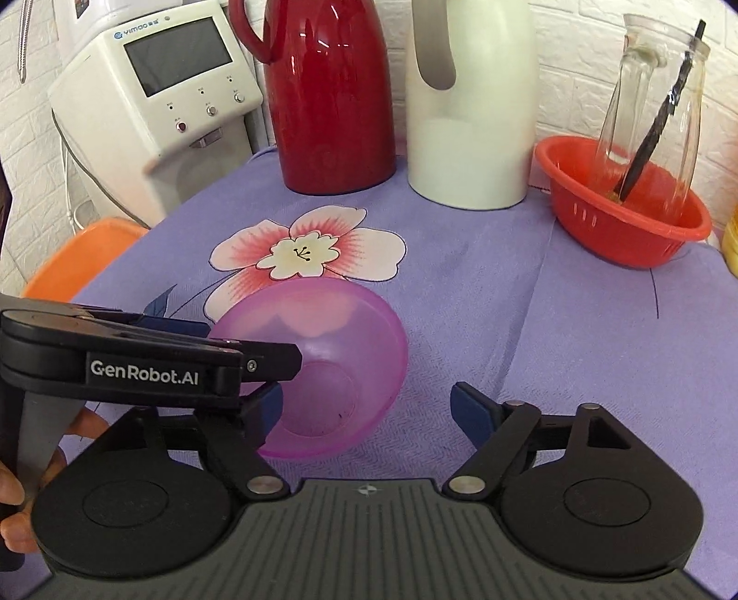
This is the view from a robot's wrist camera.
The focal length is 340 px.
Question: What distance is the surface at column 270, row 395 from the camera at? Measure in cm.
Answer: Roughly 12.0 centimetres.

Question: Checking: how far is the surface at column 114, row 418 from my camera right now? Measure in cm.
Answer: Roughly 17.2 centimetres.

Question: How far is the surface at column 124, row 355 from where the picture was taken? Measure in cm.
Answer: Roughly 7.6 centimetres.

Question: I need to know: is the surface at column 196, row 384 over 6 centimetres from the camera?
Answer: Yes.

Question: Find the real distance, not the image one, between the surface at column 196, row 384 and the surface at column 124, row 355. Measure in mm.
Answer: Roughly 24 millimetres.

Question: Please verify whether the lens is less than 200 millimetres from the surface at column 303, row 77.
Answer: No.

